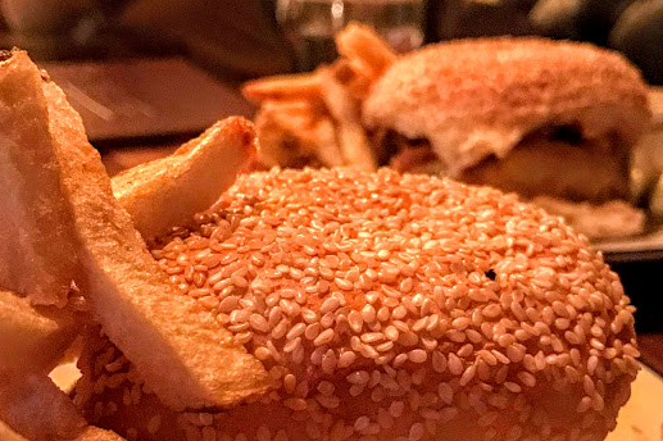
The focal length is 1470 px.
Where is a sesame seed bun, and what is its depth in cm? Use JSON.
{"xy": [385, 327], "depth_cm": 27.9}
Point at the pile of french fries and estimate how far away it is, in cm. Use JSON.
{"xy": [322, 107], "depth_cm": 55.5}
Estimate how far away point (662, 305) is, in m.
0.427
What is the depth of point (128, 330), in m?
0.253
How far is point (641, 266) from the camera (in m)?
0.419
